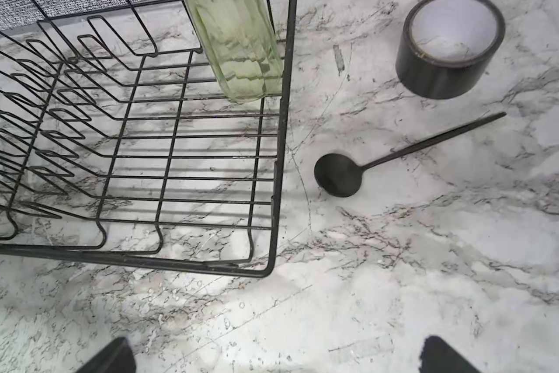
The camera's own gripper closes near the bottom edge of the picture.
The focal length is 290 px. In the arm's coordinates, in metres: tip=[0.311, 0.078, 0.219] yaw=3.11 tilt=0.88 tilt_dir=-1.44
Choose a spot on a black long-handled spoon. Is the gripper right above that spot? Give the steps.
Black long-handled spoon: pixel (338, 174)
Where the gripper would land: (319, 337)
Offset right in the image: about 0.029 m
Offset up in the image: about 0.150 m
Image right, in the arm's axes = (cos(yaw), sin(yaw)) = (cos(3.11), sin(3.11)) = (-1.000, 0.032)
Image up, in the arm's axes = (-sin(yaw), cos(yaw)) = (-0.032, -1.000)
Move = offset right * image right + offset up * image up = 0.029 * (-1.000, 0.032) + 0.150 * (-0.032, -1.000) = (-0.034, -0.149) m
Goal = tip + move = (0.311, 0.078) + (-0.034, -0.149) = (0.277, -0.071) m
Distance to move = sqrt((-0.034)^2 + (-0.149)^2) = 0.153 m
Lined up (within 0.02 m)? 0.153 >= 0.02, so no
